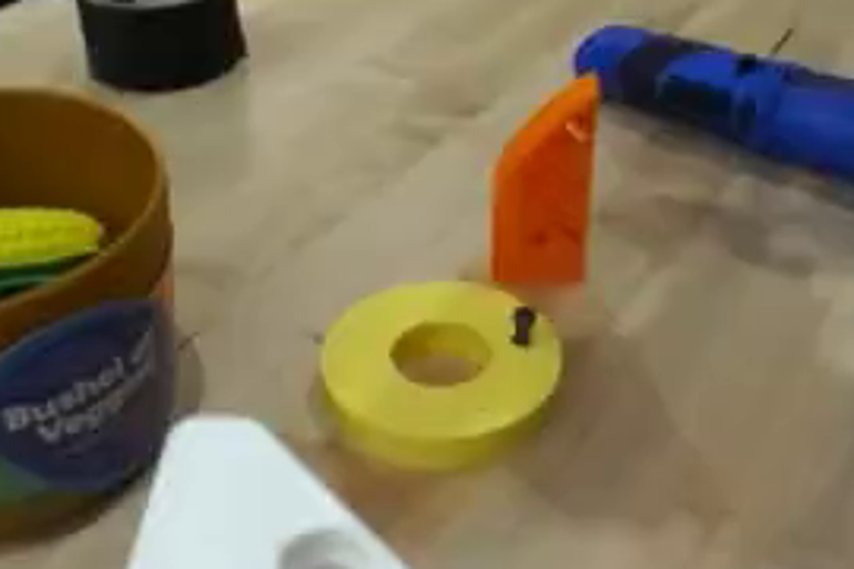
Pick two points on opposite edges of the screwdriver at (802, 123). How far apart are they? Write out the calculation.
Physical size ~ 4.4 cm
Endpoints: (790, 164), (817, 73)
Apparent size = sqrt((817 - 790)**2 + (164 - 73)**2) = 95 px
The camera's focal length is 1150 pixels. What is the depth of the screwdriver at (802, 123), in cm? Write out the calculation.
Distance = focal length * physical size / apparent size = 1150 * 4.4 / 95 = 53.3 cm
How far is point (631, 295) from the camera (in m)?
0.477
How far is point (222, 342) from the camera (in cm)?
45.0
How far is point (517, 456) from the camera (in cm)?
40.2
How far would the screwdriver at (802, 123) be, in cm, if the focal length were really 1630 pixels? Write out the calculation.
Distance = focal length * physical size / apparent size = 1630 * 4.4 / 95 = 75.5 cm
